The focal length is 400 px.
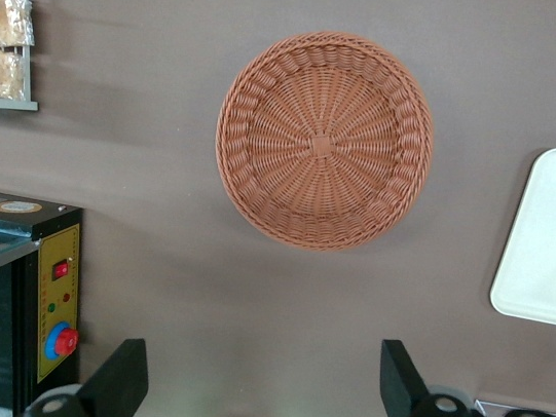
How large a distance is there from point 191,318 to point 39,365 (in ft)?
0.74

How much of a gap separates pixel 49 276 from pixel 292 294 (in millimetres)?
362

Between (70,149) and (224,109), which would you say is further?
(70,149)

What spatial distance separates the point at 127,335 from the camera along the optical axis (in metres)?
0.70

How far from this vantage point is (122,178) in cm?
63.9

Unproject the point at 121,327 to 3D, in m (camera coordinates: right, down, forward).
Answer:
(-0.270, 0.206, 0.696)

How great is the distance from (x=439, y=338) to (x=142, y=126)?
0.58 meters

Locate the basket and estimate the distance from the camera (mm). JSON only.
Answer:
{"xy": [325, 140], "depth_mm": 580}

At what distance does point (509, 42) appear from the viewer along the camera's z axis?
53.5cm

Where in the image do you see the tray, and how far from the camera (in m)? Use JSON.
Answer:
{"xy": [552, 243], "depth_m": 0.583}

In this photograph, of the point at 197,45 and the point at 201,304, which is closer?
the point at 197,45

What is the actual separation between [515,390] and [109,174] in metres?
0.76

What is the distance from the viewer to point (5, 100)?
22.54 inches

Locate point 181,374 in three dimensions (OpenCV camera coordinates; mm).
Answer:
(-170, 293, 703)

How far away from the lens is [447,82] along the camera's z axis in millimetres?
555

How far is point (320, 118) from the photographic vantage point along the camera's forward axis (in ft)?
1.88

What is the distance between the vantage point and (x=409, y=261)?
0.61 m

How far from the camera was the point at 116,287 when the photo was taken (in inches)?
26.77

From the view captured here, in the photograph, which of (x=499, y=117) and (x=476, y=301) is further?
(x=476, y=301)
